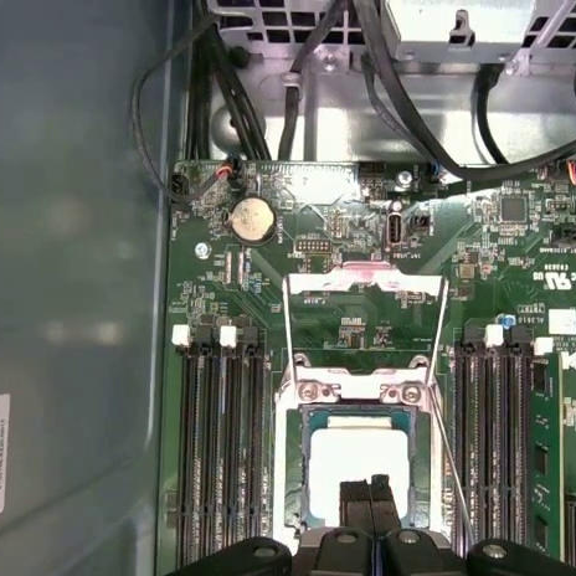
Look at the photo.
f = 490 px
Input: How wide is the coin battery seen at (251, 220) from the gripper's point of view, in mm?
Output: It's about 22 mm across.
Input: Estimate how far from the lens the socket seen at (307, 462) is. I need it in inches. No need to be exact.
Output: 9 in or so.
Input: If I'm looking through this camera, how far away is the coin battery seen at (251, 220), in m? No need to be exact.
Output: 0.23 m.
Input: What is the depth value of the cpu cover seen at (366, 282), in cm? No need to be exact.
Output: 23 cm.
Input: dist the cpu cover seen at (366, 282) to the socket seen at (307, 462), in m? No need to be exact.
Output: I get 0.09 m.
